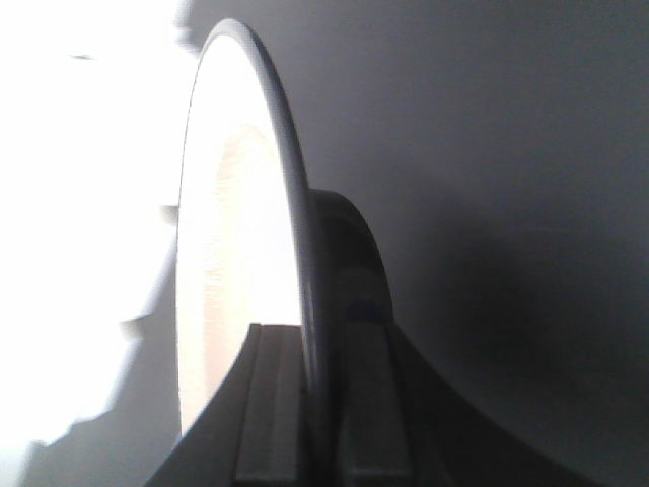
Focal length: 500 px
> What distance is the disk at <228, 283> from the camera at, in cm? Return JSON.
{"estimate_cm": 23.8}
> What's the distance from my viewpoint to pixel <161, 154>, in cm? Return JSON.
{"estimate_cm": 47.1}
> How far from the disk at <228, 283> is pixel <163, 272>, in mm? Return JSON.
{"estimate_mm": 359}
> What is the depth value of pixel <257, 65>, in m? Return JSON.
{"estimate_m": 0.131}
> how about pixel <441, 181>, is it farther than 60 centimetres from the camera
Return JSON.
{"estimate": false}
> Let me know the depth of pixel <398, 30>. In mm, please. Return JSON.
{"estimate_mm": 287}
